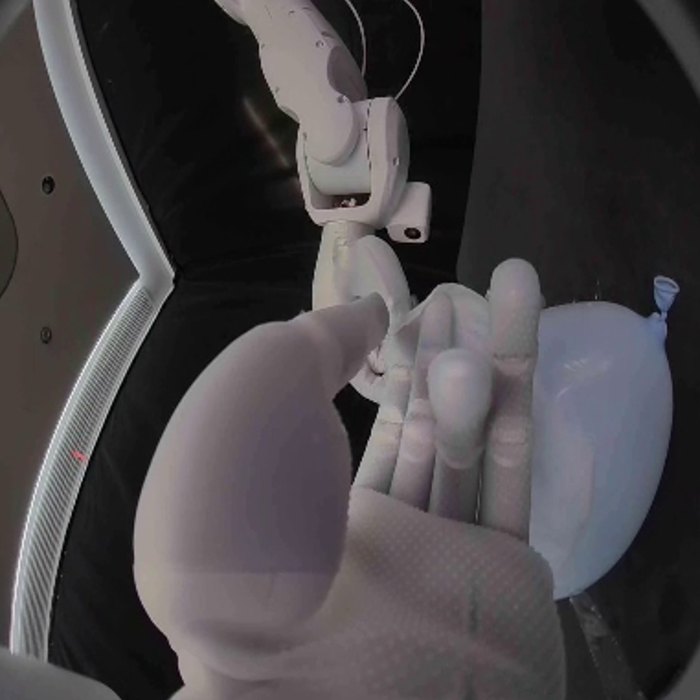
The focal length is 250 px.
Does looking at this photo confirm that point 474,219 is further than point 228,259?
No

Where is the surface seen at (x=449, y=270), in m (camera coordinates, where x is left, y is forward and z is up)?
(-0.428, 1.019, 0.277)

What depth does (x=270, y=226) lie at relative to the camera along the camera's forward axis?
1.167 meters

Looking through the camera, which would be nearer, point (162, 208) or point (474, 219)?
point (474, 219)

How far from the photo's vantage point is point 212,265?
129.3 centimetres

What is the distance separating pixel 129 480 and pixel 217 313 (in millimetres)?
757

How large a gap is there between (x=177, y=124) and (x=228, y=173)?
0.328 m

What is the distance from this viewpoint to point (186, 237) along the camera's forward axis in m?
1.202

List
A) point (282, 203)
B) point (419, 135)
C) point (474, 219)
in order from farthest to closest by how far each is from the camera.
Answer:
point (282, 203)
point (419, 135)
point (474, 219)

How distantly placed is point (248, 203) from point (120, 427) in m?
1.108

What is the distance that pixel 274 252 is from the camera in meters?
1.210

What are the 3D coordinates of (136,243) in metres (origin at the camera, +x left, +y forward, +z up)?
(1.149, 1.020, 0.495)

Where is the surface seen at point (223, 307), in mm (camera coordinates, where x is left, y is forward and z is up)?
(623, 1131, 176)

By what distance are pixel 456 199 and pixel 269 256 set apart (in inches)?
36.22

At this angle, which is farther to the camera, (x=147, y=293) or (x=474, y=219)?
(x=147, y=293)

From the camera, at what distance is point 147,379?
1.005 metres

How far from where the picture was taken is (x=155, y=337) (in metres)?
1.145

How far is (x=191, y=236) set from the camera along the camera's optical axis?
1.198 m

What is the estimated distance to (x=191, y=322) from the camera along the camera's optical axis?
1.129m

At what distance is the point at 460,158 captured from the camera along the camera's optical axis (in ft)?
2.874

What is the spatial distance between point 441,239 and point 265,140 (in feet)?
2.807

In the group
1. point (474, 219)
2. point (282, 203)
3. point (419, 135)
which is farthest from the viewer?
point (282, 203)

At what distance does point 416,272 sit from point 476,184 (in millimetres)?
590
